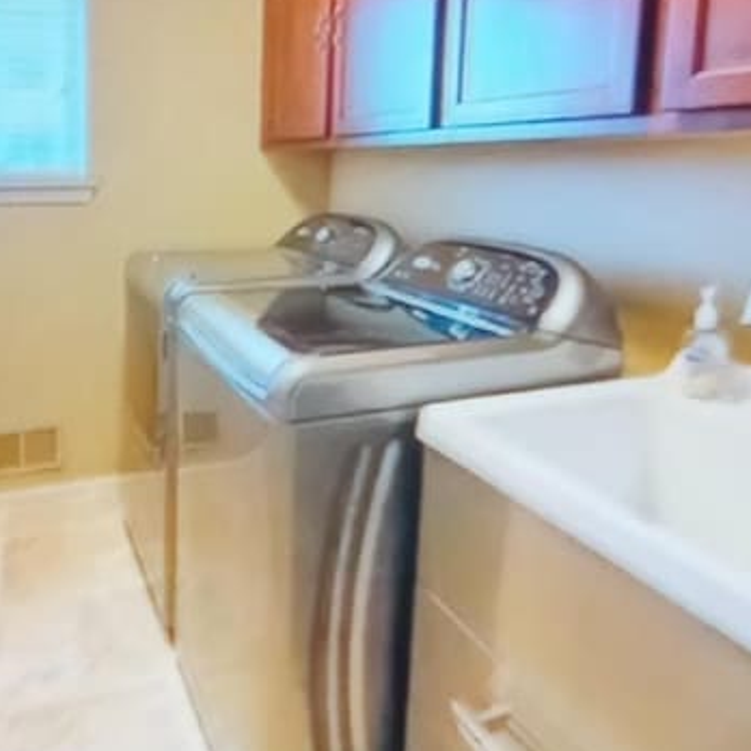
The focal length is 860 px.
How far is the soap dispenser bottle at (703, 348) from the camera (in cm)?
135.5
